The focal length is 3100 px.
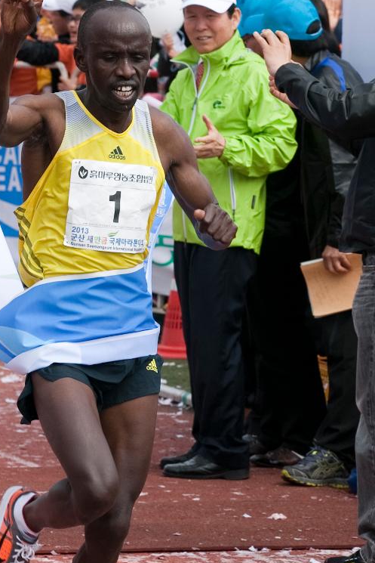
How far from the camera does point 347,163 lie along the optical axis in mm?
14269

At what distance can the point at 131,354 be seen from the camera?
9116 mm

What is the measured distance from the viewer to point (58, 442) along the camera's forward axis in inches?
342

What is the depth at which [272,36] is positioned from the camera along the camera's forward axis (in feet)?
39.8

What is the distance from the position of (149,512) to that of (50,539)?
105 cm

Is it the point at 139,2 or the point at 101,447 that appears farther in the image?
the point at 139,2

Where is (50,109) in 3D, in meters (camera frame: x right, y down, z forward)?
(-0.40, -0.51, 9.13)

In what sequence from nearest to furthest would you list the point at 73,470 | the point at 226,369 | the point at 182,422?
the point at 73,470
the point at 226,369
the point at 182,422

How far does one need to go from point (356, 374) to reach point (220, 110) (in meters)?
2.26

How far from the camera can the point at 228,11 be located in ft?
49.3

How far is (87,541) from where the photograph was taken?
8.88 metres

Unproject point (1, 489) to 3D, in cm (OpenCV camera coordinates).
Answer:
(-86, 97, 1445)

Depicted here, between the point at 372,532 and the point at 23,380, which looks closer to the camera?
the point at 372,532

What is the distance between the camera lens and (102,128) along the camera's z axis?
9160 millimetres

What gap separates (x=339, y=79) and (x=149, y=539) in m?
2.69

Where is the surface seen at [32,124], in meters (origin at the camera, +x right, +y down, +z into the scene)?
(-0.45, -0.46, 9.02)

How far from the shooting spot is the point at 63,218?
29.9 feet

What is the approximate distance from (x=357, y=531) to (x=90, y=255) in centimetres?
405

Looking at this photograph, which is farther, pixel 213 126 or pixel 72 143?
pixel 213 126

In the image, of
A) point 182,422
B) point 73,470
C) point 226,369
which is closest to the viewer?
point 73,470

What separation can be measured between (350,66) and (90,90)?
5.58 meters

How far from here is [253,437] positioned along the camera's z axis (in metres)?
16.5

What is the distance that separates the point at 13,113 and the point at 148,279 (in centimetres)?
87
